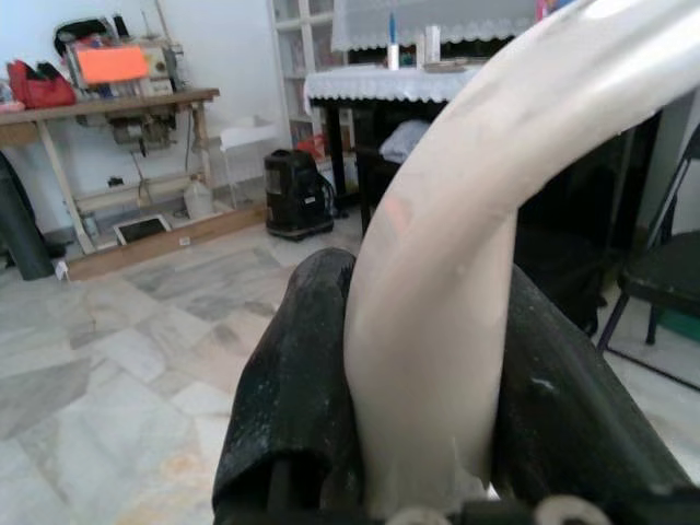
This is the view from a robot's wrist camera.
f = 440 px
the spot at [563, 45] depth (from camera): 6.0 cm.
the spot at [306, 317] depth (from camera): 6.5 cm.
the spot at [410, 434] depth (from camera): 6.0 cm.
